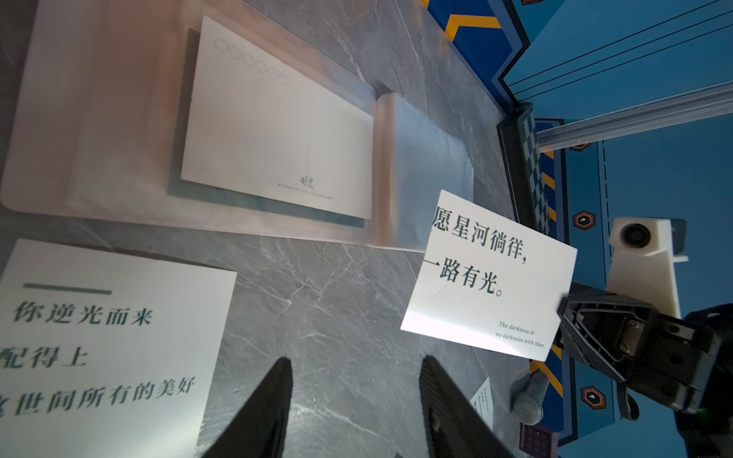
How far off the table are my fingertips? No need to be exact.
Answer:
The fingertips are 0.11 m off the table.
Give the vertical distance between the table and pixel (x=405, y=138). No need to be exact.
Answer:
Measured up from the table, pixel (x=405, y=138) is at 0.02 m.
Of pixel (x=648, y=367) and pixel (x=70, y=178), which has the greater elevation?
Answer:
Of pixel (x=648, y=367) and pixel (x=70, y=178), pixel (x=648, y=367) is higher.
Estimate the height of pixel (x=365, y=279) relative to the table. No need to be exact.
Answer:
Relative to the table, the height of pixel (x=365, y=279) is 0.00 m.
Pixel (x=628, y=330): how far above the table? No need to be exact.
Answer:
Relative to the table, the height of pixel (x=628, y=330) is 0.18 m.
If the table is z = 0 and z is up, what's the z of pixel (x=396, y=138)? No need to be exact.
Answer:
Measured up from the table, pixel (x=396, y=138) is at 0.02 m.
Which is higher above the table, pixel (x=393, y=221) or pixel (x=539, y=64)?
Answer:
Of pixel (x=393, y=221) and pixel (x=539, y=64), pixel (x=539, y=64) is higher.
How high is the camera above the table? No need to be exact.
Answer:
The camera is 0.18 m above the table.
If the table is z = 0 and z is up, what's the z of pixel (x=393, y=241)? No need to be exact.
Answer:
Pixel (x=393, y=241) is 0.02 m above the table.
